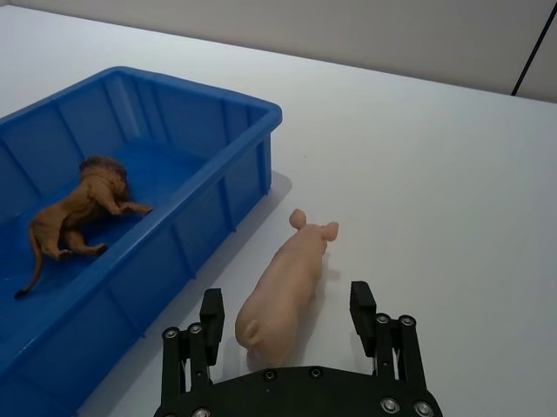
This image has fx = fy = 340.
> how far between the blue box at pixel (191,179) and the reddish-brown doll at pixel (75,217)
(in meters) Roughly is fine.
approx 0.10 meters
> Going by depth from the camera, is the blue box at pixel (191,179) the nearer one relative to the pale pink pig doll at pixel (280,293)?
no
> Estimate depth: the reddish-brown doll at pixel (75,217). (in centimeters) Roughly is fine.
I'd say 24 centimeters.
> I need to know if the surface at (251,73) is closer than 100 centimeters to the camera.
yes
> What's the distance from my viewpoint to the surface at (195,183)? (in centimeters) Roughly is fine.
Looks like 19 centimeters.
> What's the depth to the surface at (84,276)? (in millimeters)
Estimated at 147 millimeters.
